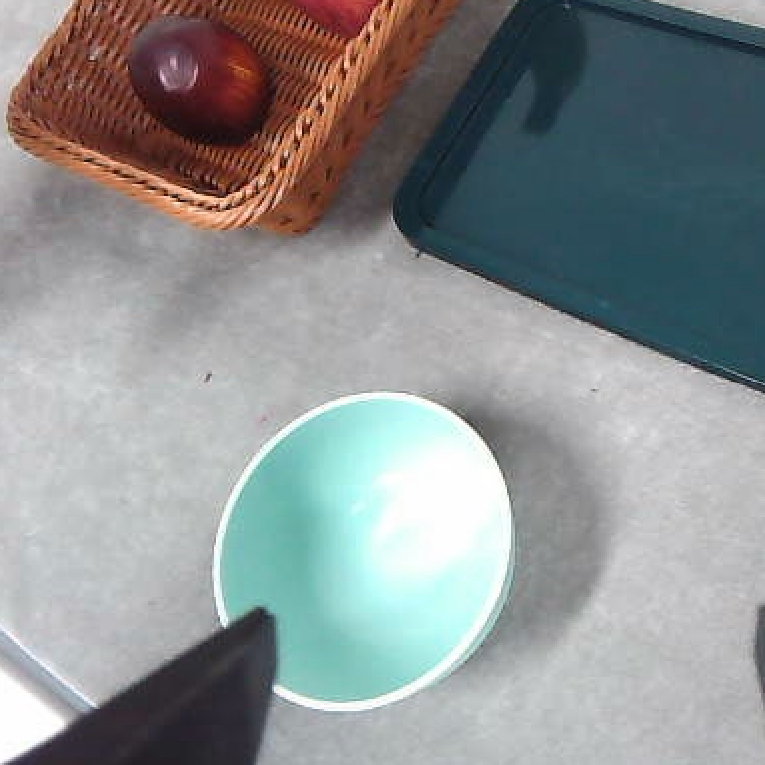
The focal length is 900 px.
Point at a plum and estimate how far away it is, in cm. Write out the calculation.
Pixel: (202, 78)
Edges: (178, 135), (219, 23)
Apparent span = √((219 - 178)² + (135 - 23)²) = 119 px
True span ≈ 6.1 cm
Depth = focal length · true span / apparent span = 900 · 6.1 / 119 = 46.1 cm
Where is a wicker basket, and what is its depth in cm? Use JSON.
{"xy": [290, 152], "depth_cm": 40.5}
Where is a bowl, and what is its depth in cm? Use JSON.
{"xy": [364, 548], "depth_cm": 39.1}
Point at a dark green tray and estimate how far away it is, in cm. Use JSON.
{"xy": [730, 190], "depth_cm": 40.3}
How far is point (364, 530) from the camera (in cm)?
39.2
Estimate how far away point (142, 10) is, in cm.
49.9
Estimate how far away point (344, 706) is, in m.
0.30
